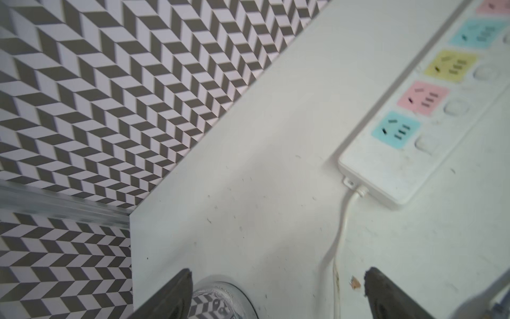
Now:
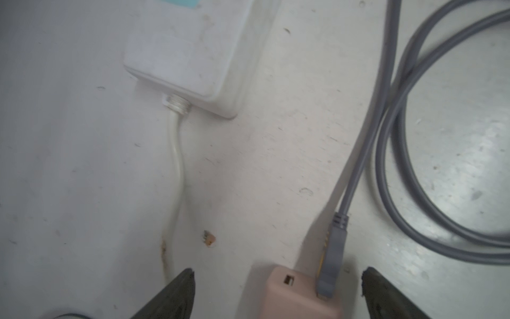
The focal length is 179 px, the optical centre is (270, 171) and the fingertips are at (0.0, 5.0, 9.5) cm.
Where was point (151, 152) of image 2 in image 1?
[323, 207]
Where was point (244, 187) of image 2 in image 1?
[394, 260]
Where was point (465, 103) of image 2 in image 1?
out of view
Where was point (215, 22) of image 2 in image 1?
[413, 162]
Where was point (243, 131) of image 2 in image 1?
[401, 222]
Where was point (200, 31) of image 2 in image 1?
[400, 164]
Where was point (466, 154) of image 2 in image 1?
out of view
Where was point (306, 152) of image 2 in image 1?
[456, 258]
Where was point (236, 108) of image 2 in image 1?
[403, 207]
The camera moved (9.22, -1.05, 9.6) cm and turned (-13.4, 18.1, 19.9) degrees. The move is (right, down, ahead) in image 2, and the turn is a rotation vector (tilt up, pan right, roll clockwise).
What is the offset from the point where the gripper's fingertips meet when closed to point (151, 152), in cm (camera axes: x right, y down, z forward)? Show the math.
In image 1: (323, 207)
Lens distortion: small
Without the rotation = (323, 207) rotated by (13.4, -18.1, -19.9) degrees = (267, 155)
Disparity in x = 267 - 151 = 116 px
Pixels from centre = 267 - 270 = -3 px
Depth = (focal length * move right - pixels from centre * move ahead) / disparity = (179 * 9.22 - (-3) * 9.6) / 116 = (1650.38 - (-28.8)) / 116 = 1679.18 / 116 = 14.5 cm
Right of the camera ≈ -9.7 cm
Down from the camera ≈ -1.4 cm
From the fingertips = (right, down, depth) - fingertips = (-9.7, -1.4, 14.5) - (0.0, 5.0, 9.5) = (-9.7, -6.4, 5.0) cm
Would the fingertips close on that exact spot? no
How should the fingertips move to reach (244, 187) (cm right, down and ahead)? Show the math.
In image 1: (394, 260)
Lens distortion: small
Without the rotation = (394, 260) rotated by (13.4, -18.1, -19.9) degrees = (331, 175)
Disparity in x = 331 - 244 = 87 px
Pixels from centre = 331 - 270 = 61 px
Depth = (focal length * move right - pixels from centre * move ahead) / disparity = (179 * 9.22 - 61 * 9.6) / 87 = (1650.38 - 585.6) / 87 = 1064.78 / 87 = 12.2 cm
Right of the camera = (x - centre x) * depth / focal length = (244 - 270) * 12.2 / 179 = -1.8 cm
Down from the camera = (y - centre y) * depth / focal length = (187 - 171) * 12.2 / 179 = 1.1 cm
From the fingertips = (right, down, depth) - fingertips = (-1.8, 1.1, 12.2) - (0.0, 5.0, 9.5) = (-1.8, -3.9, 2.7) cm
Would the fingertips close on that exact spot? no
